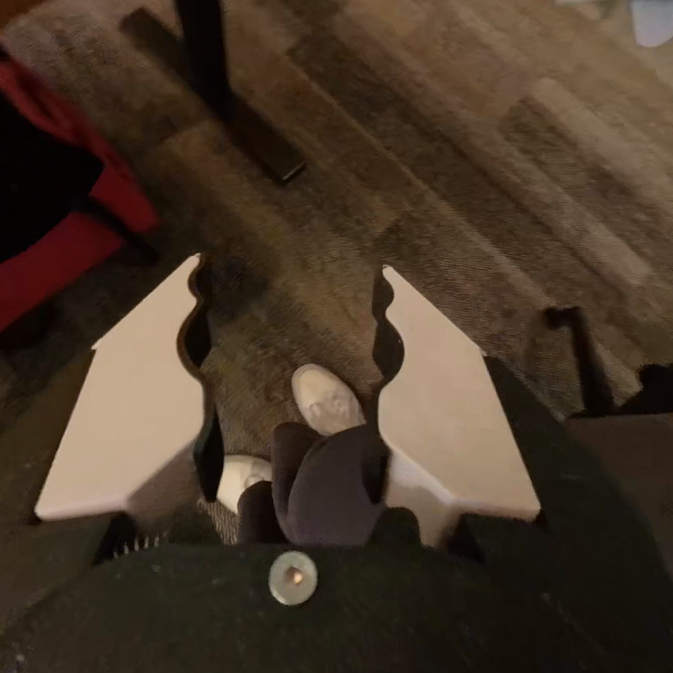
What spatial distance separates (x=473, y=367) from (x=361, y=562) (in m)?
0.051

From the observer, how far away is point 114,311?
0.784m

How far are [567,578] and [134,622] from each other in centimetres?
5.5

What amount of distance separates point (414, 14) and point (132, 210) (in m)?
0.927

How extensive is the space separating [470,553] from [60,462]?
0.222 feet

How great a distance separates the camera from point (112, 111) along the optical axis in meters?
0.840

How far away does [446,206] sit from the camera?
3.150 ft

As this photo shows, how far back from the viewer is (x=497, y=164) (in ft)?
3.292

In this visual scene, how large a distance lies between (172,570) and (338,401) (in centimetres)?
73.8

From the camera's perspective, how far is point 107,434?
0.233ft

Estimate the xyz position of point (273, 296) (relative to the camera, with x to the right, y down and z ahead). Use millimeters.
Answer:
(-139, -91, 852)

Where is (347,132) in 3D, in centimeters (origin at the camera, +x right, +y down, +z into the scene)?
(2.3, -50.2, 94.4)

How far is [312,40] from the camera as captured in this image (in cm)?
96.5

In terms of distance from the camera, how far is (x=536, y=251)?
983mm

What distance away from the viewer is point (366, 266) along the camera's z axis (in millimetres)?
902

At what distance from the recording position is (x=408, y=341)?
0.322ft

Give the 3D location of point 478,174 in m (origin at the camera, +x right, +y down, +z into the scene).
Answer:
(0.343, -0.402, 0.990)
